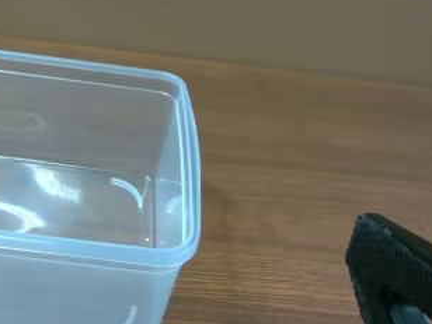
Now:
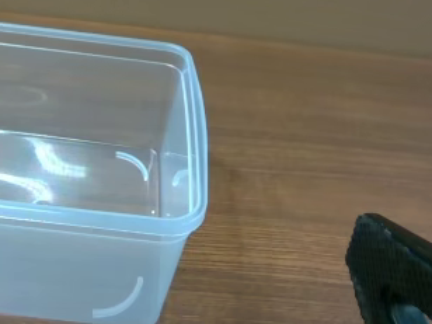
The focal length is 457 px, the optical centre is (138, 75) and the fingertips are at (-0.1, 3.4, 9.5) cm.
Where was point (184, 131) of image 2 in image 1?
[178, 158]
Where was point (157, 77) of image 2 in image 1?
[152, 105]
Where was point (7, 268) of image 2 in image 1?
[0, 298]
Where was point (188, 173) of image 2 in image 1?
[182, 200]
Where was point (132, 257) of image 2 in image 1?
[125, 287]
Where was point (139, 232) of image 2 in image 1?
[133, 262]
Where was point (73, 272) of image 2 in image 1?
[66, 302]
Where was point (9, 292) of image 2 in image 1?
[0, 322]
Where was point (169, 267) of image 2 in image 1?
[162, 296]
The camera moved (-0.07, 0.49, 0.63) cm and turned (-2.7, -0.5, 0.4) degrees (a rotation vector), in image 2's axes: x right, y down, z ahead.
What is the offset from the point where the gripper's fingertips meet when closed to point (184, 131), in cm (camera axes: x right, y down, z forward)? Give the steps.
Same point in image 1: (178, 158)
Lens distortion: small
With the camera's turn undone = (178, 158) rotated by (2.7, 0.5, -0.4) degrees = (182, 136)
Parallax in y = 136 - 131 = 5 px, too small to triangulate
Depth by eye ≈ 27.8 cm
Right of the camera = (x - centre x) × depth / focal length = (184 - 138) × 27.8 / 457 = 2.8 cm
Down from the camera = (y - centre y) × depth / focal length = (131 - 75) × 27.8 / 457 = 3.4 cm
From the fingertips = (right, down, depth) - fingertips = (2.8, 3.4, 27.8) - (-0.1, 3.4, 9.5) = (2.9, 0.0, 18.3) cm
Between the fingers? no
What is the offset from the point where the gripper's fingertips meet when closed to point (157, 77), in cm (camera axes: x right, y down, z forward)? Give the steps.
Same point in image 1: (152, 105)
Lens distortion: small
With the camera's turn undone = (152, 105) rotated by (2.7, 0.5, -0.4) degrees = (156, 83)
Parallax in y = 83 - 77 = 6 px, too small to triangulate
Depth by eye ≈ 35.8 cm
Right of the camera = (x - centre x) × depth / focal length = (157 - 138) × 35.8 / 457 = 1.5 cm
Down from the camera = (y - centre y) × depth / focal length = (77 - 75) × 35.8 / 457 = 0.2 cm
From the fingertips = (right, down, depth) - fingertips = (1.5, 0.2, 35.8) - (-0.1, 3.4, 9.5) = (1.6, -3.2, 26.3) cm
Between the fingers? no
